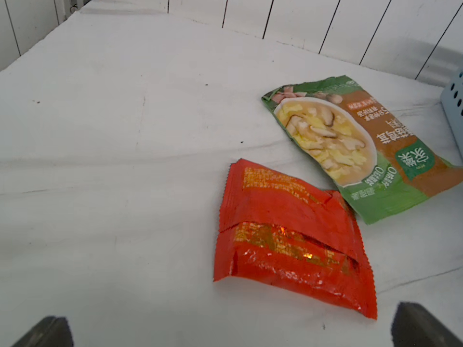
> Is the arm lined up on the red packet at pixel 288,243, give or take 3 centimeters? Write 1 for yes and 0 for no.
0
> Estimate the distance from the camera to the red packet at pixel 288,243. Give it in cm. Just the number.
18.3
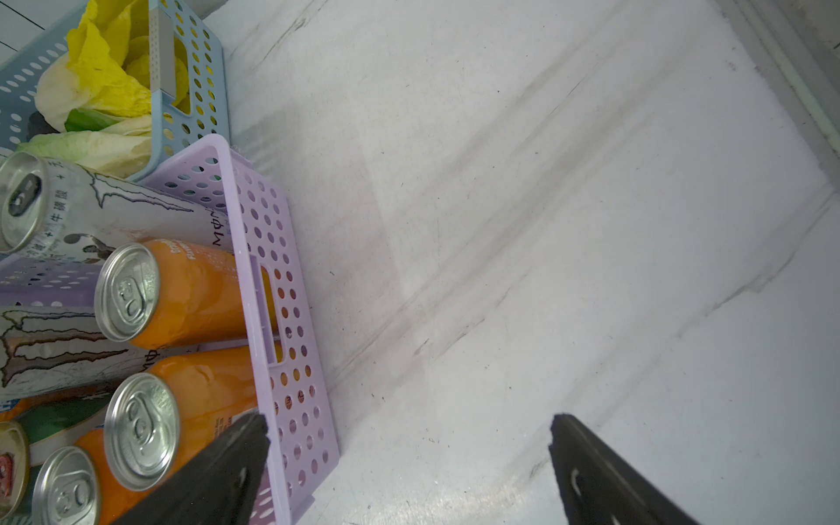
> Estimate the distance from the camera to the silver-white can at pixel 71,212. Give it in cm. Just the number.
16.3
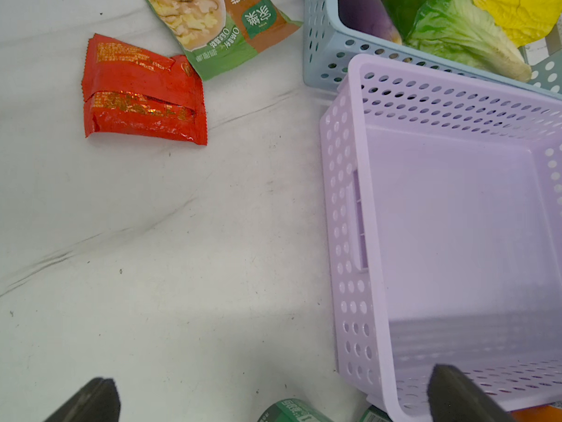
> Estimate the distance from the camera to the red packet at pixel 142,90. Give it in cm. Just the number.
25.3
